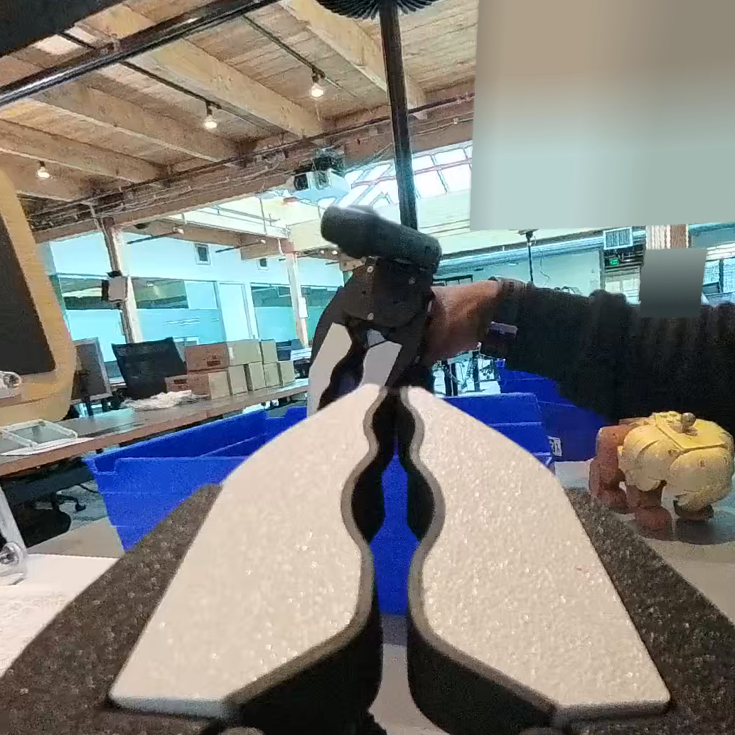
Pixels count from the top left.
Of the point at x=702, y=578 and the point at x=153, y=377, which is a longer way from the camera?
The point at x=153, y=377
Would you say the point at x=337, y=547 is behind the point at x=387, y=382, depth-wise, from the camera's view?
Nope
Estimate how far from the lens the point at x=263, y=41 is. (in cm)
516.4 cm
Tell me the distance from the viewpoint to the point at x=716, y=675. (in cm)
5.9 cm
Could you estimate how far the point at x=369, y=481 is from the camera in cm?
9.8 cm
